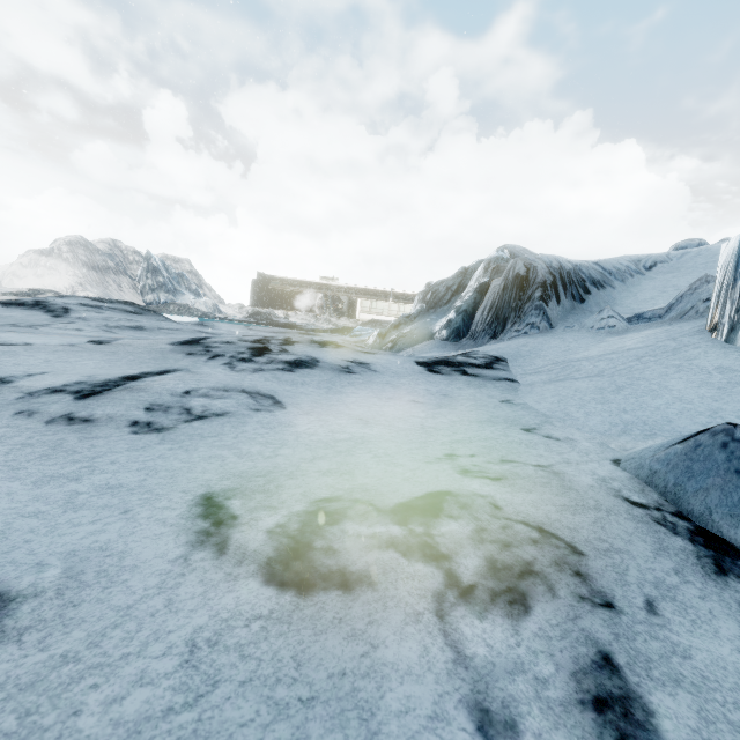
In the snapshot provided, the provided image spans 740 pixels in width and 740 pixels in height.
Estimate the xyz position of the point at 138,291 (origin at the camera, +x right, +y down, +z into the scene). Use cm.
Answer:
(-2077, -699, 3316)

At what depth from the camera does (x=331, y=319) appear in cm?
4366

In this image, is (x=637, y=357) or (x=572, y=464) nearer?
(x=572, y=464)

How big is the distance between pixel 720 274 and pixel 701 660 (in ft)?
21.6

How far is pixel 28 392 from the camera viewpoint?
289cm

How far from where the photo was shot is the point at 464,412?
3877mm

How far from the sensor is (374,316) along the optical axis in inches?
1871

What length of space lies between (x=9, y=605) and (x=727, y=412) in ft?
15.2

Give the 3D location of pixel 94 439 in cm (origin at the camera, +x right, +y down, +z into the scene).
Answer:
(-159, 40, 214)

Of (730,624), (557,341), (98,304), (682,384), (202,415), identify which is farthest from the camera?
(98,304)

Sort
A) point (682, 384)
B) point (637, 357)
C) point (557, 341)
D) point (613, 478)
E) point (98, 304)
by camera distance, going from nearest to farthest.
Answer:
point (613, 478) → point (682, 384) → point (637, 357) → point (557, 341) → point (98, 304)

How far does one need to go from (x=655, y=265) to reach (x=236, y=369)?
1344 cm

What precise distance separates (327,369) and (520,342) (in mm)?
5023

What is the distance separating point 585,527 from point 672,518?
0.64 meters

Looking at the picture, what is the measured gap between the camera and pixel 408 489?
5.84 ft

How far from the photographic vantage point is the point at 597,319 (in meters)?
8.14

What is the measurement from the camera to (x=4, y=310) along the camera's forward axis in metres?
9.70

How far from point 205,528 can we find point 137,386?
2300 mm

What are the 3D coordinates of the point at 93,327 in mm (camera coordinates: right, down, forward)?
(-6303, -961, 8422)

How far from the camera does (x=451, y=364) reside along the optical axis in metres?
6.38

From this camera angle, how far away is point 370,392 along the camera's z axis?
4.40 m

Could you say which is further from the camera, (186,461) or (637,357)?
(637,357)

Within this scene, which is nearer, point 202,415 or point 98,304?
point 202,415
